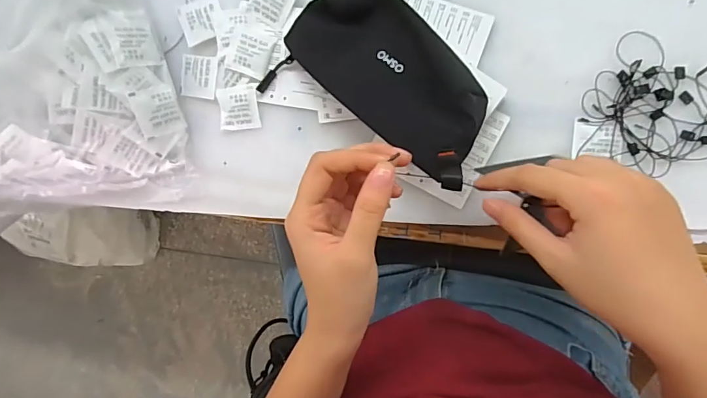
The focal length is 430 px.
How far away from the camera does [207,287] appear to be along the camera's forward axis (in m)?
1.290

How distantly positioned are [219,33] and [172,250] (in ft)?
3.413

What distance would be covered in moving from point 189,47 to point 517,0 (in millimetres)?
307

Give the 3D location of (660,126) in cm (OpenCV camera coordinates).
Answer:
(25.3, -6.0, 34.4)

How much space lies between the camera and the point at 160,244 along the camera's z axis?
1325 mm

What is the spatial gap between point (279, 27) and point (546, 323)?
1.202 ft

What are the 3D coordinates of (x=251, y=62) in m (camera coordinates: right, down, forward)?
(-0.095, -0.128, 0.416)

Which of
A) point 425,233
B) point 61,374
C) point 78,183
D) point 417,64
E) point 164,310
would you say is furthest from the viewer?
point 61,374

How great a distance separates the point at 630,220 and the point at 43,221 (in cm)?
127.4

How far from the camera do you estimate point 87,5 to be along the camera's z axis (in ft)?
1.305

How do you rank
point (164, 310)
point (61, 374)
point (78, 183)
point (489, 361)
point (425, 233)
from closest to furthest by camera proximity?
point (489, 361) → point (425, 233) → point (78, 183) → point (164, 310) → point (61, 374)

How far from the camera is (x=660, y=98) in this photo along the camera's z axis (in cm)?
34.5

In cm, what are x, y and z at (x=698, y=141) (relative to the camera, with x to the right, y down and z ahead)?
(28.3, -4.7, 34.1)

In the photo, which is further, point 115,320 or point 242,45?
point 115,320

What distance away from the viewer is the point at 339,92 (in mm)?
369

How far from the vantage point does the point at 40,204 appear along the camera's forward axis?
0.472 metres

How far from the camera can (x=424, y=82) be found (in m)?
0.348

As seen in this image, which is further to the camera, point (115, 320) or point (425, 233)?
point (115, 320)

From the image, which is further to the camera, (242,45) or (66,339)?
(66,339)

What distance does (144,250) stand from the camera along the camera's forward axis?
1.301 meters

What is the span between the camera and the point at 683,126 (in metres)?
0.342

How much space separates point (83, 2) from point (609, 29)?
0.452 metres

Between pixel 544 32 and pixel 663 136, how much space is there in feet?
0.427
